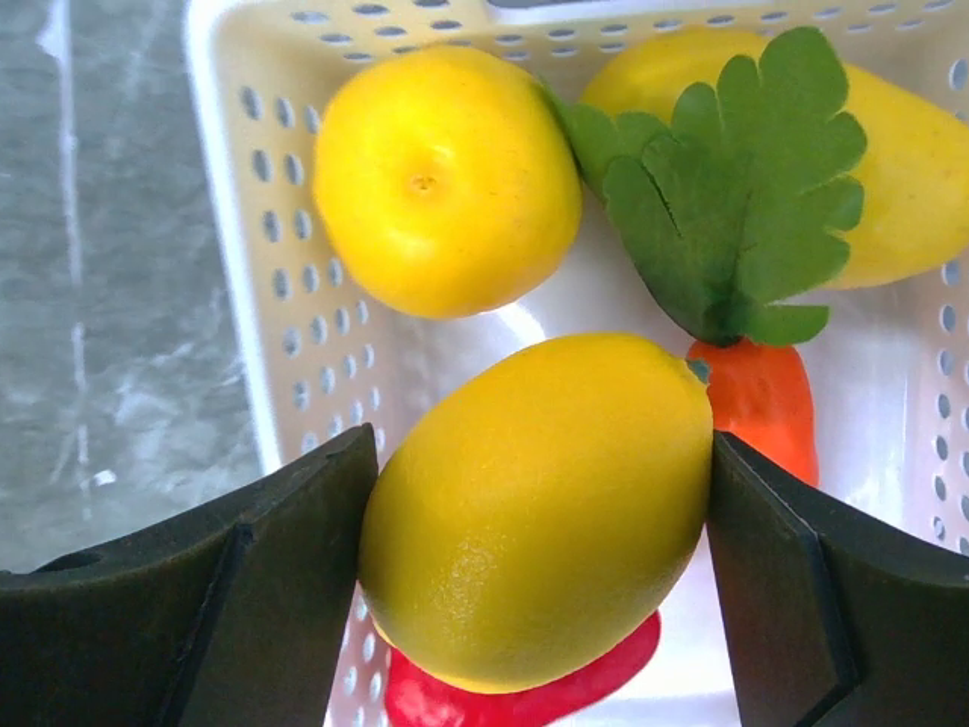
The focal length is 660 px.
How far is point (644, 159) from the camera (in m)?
0.166
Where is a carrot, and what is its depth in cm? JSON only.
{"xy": [757, 382], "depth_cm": 19.5}
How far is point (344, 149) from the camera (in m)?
0.162
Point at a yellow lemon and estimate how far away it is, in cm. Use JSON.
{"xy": [927, 173], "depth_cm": 16.3}
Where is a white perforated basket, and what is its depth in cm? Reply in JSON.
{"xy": [963, 356], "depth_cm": 20.5}
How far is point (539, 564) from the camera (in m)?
0.116
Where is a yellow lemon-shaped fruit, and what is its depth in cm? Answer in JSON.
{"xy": [535, 514], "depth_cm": 11.5}
